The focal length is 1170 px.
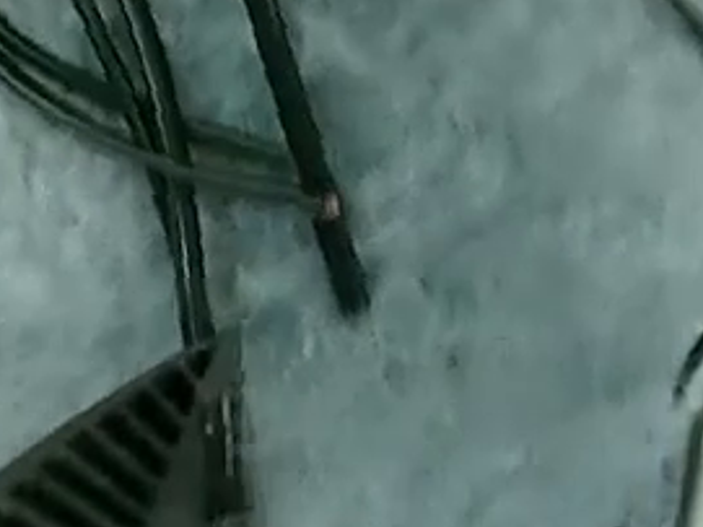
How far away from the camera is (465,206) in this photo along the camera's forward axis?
201 millimetres

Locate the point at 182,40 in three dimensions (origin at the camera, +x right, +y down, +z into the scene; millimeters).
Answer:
(-29, -39, 201)

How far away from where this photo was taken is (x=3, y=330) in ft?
0.680

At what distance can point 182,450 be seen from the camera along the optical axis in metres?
0.112

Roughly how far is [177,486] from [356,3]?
111 mm

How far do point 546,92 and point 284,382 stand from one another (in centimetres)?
6.7

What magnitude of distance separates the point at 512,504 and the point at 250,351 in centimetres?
5.2

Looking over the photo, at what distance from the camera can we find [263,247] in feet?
0.667

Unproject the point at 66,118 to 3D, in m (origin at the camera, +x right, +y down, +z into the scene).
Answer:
(-0.048, -0.024, 0.194)

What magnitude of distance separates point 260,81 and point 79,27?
3.3 centimetres

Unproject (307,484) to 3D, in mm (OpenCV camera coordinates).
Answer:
(-8, 38, 207)

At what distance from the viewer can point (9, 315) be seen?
20.7cm

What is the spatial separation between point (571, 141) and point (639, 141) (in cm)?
1.1

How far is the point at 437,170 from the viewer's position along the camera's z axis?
200mm

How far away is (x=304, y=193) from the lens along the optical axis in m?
0.199

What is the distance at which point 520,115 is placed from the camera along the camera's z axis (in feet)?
0.652

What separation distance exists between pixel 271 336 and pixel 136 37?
0.056m

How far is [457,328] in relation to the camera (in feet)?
0.665
